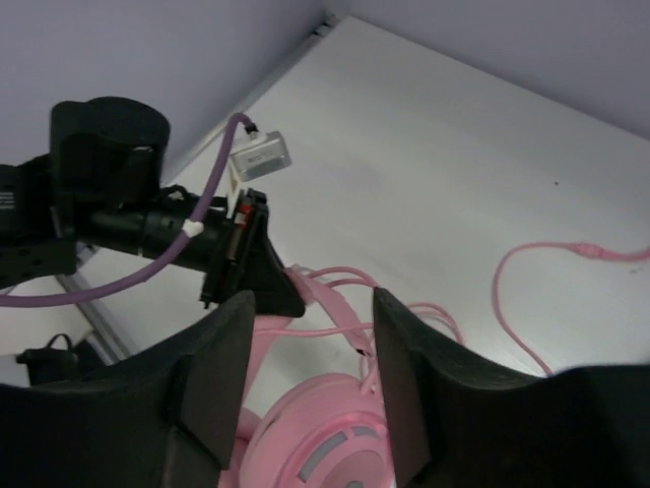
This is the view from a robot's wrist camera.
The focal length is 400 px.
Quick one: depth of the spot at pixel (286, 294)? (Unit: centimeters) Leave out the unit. 36.9
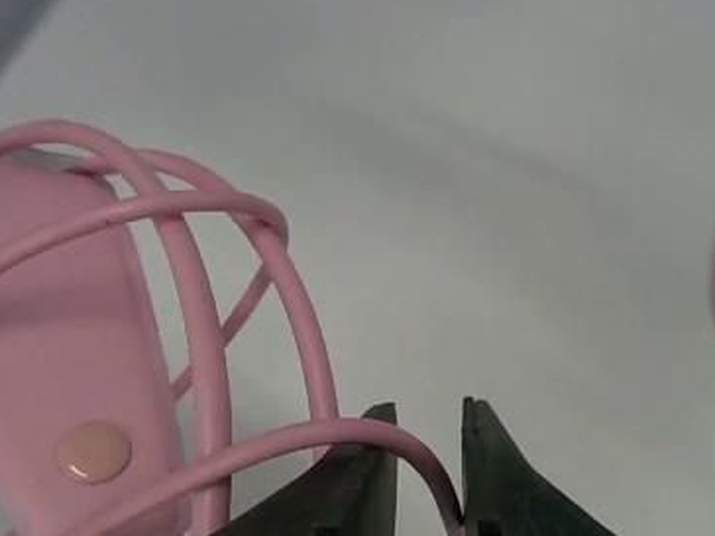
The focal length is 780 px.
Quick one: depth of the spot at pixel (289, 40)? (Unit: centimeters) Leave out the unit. 49.7
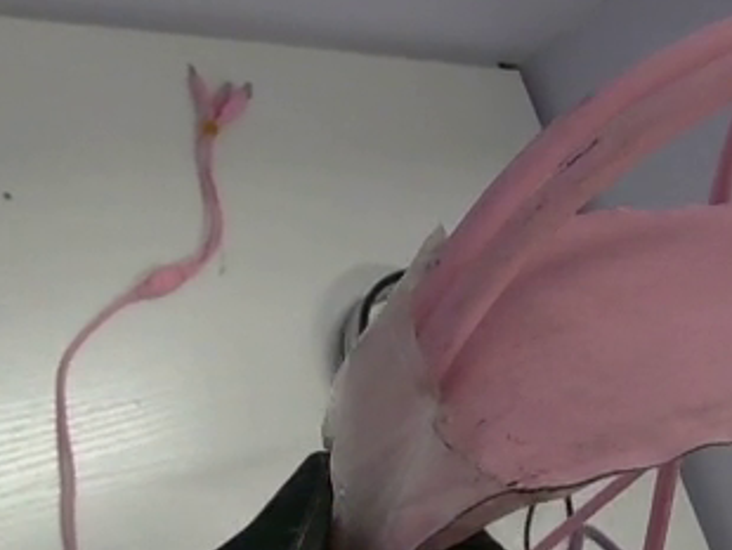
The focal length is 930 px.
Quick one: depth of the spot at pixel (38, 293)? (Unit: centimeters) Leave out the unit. 56.5
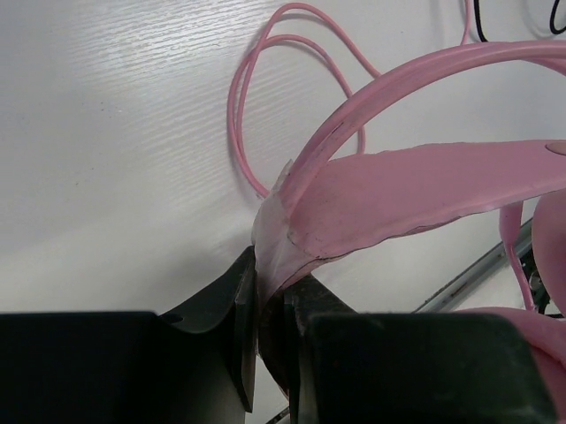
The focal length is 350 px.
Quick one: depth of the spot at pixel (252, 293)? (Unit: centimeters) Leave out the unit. 10.6
